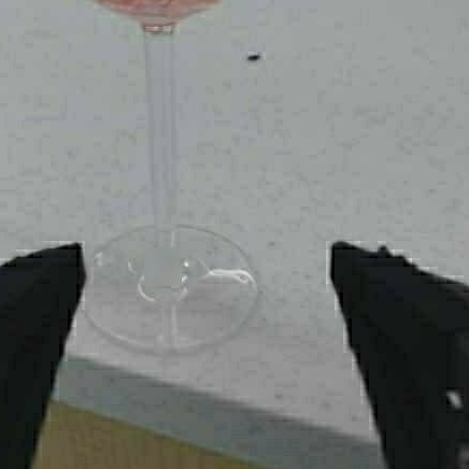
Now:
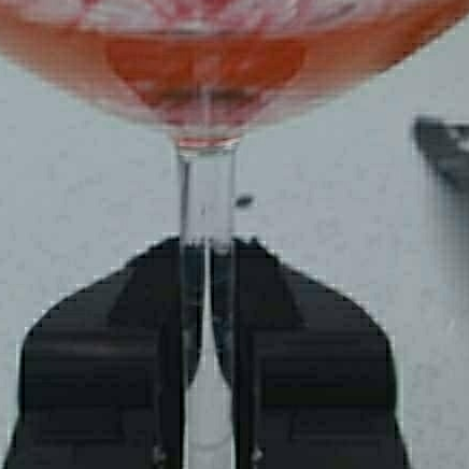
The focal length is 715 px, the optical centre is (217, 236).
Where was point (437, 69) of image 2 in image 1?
out of view
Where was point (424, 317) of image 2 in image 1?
[343, 110]
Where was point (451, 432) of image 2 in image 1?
[339, 157]
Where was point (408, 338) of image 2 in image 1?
[330, 118]
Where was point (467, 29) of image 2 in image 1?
out of view
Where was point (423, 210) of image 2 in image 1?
[363, 59]
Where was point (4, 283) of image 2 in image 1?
[104, 87]
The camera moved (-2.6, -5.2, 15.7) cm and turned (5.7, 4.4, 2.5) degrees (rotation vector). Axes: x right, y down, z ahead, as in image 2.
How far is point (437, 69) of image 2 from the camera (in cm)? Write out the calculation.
In image 1: out of view, so can't triangulate
Depth: about 36.8 cm
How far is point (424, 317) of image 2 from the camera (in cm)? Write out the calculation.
In image 1: (343, 110)
Lens distortion: small
With the camera's turn undone = (343, 110) rotated by (-5.7, -4.4, -2.5) degrees = (282, 179)
Shift in x = 282 - 424 = -142 px
Pixels from centre = 282 - 217 = 65 px
Depth = (focal length * move right - pixels from centre * move ahead) / shift = (715 * (-2.6) - 65 * 15.7) / (-142) = (-1859 - 1020.5) / (-142) = -2879.5 / (-142) = 20.3 cm
